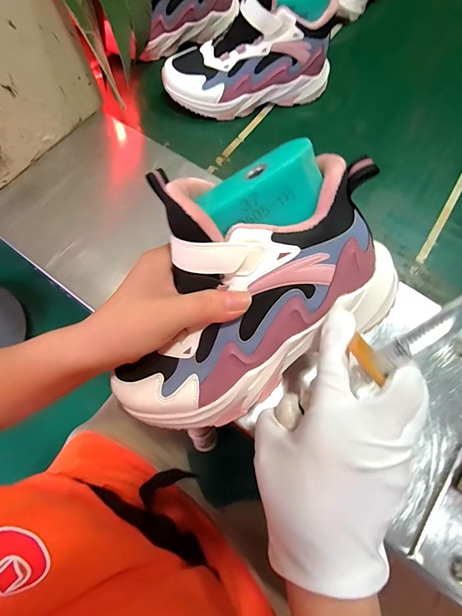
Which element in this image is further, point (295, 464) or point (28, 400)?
point (28, 400)

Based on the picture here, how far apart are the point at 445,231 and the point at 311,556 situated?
0.434 m

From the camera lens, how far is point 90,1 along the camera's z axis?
1.397 feet

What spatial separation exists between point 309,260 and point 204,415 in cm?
14.5

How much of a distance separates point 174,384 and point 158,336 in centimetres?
4.9

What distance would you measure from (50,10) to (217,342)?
0.450 meters

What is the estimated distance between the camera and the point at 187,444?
1.058m

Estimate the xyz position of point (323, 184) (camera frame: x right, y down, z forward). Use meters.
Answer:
(0.060, -0.081, 0.228)

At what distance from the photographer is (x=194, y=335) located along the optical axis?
0.893 ft

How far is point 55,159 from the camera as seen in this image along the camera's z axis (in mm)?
496

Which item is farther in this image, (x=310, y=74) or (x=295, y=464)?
(x=310, y=74)

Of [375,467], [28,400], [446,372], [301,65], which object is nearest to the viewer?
[375,467]

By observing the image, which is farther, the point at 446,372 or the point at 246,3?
the point at 246,3

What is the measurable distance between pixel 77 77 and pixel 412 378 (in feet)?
1.735

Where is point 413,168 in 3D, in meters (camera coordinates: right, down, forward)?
(0.264, -0.202, 0.502)

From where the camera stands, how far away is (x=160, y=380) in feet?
0.935

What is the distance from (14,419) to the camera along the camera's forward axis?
1.043ft

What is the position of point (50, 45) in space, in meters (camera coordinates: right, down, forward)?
(-0.217, -0.317, 0.417)

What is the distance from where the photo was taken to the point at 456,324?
0.683 feet

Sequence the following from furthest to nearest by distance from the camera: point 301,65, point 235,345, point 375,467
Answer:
point 301,65 > point 235,345 > point 375,467

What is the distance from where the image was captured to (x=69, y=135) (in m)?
0.511

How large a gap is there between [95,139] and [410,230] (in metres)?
0.468

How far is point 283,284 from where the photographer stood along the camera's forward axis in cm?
24.8
